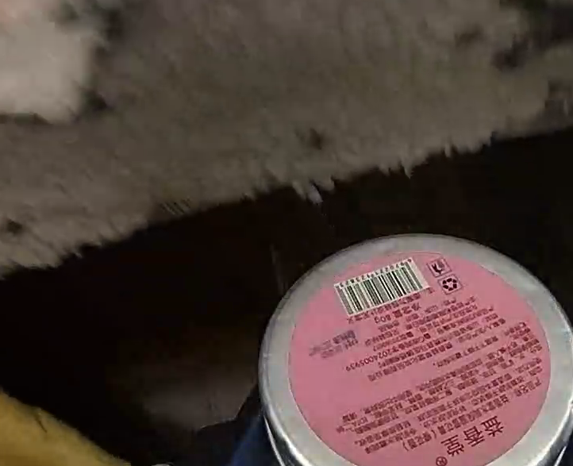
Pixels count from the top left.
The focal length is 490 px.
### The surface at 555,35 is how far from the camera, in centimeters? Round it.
13 centimeters.

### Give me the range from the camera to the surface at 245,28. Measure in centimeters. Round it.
11 centimeters.

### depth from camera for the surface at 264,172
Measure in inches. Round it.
6 inches.

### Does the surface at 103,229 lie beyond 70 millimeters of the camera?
Yes.

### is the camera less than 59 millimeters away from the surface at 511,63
No.

